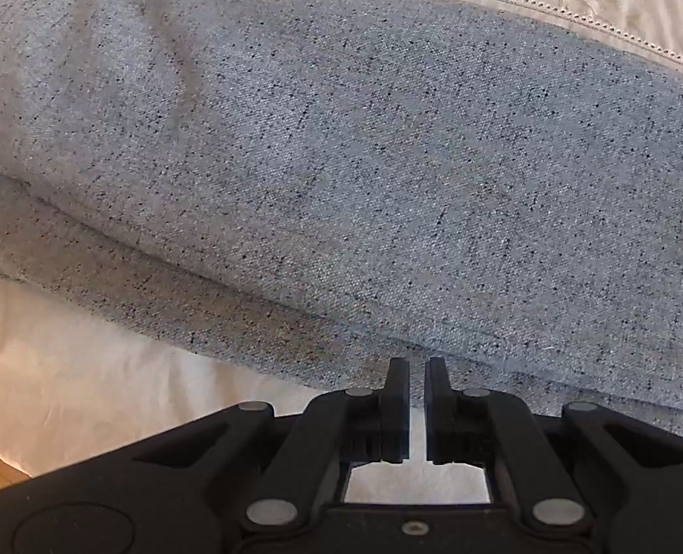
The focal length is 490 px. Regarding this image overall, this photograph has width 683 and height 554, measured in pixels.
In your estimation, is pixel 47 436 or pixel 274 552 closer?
pixel 274 552

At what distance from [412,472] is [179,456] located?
132mm

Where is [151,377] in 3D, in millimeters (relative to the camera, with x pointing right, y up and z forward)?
(-90, -47, 211)

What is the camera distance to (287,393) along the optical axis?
20.0 cm

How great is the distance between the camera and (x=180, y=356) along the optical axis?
0.21 metres

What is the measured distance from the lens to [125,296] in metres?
0.21

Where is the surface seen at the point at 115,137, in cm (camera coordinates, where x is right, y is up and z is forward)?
(-12.1, 7.0, 22.6)

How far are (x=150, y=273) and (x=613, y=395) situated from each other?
0.21 m

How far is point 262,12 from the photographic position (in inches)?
8.56

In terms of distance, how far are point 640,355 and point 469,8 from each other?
0.613 feet

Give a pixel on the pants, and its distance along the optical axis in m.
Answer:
[386,170], 0.212 m

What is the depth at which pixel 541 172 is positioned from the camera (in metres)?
0.20

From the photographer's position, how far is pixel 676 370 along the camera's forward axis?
0.576 ft

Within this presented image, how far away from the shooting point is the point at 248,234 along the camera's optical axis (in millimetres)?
212

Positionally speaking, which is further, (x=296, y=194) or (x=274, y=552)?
(x=296, y=194)

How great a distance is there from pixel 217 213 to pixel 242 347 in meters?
0.06

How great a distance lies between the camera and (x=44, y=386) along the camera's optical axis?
220 mm
